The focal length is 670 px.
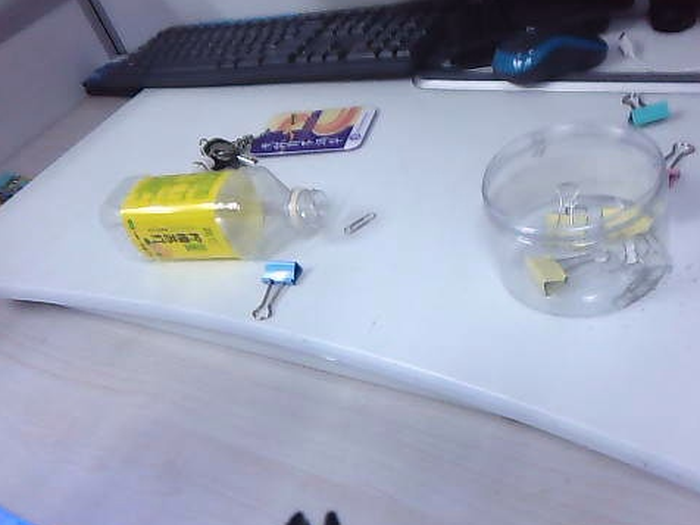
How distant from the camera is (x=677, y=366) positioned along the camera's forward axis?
331 millimetres

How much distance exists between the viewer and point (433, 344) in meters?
0.391

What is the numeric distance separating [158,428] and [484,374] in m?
0.254

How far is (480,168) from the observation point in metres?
0.506

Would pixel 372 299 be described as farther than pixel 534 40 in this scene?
No

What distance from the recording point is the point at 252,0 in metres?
0.850

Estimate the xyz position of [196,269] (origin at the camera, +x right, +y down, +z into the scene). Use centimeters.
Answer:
(-11.8, 0.6, 52.0)

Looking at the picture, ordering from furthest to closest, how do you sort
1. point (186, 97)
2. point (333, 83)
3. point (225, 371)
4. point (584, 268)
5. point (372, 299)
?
point (186, 97) > point (333, 83) > point (225, 371) > point (372, 299) > point (584, 268)

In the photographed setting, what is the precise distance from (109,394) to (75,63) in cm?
63.7

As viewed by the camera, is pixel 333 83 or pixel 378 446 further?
pixel 333 83

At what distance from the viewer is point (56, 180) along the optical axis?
0.716m

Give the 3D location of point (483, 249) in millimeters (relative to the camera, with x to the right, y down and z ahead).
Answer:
(88, -9, 438)

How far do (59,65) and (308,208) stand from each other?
2.182ft

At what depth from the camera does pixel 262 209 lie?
48.2 centimetres

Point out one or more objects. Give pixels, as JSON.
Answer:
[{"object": "clear bottle", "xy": [205, 215]}]

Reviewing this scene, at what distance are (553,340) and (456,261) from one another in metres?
0.094

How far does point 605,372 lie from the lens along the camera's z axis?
34.1cm

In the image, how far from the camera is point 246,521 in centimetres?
41.3
